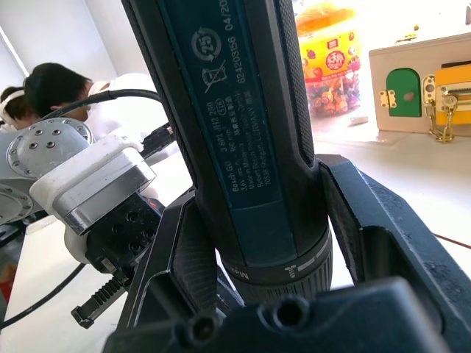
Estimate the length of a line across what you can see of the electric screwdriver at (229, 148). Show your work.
True span ~ 3.2 cm
Edges: (183, 156), (311, 134)
Apparent span = sqrt((311 - 183)**2 + (156 - 134)**2) = 130 px
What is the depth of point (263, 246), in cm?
7.7
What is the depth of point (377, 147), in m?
0.42
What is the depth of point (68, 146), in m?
0.19
